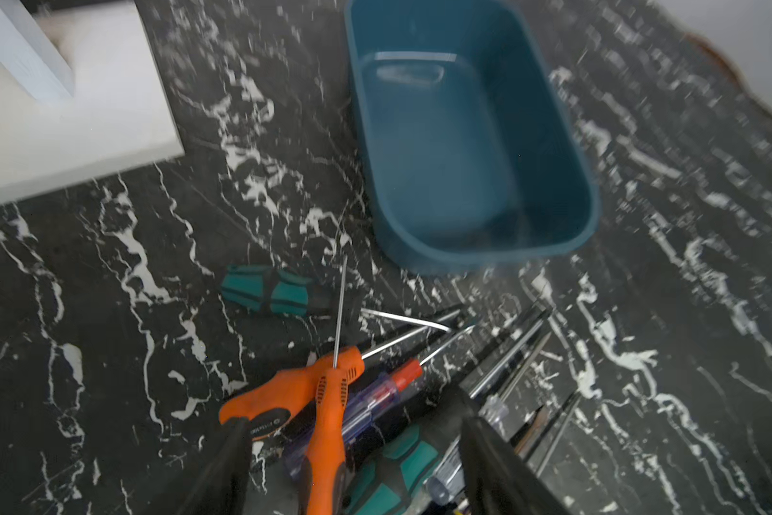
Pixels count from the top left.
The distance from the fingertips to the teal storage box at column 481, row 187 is 26 cm.
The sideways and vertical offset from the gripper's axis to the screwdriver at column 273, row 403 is 5 cm to the left and 7 cm down.
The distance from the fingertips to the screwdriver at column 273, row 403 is 11 cm.
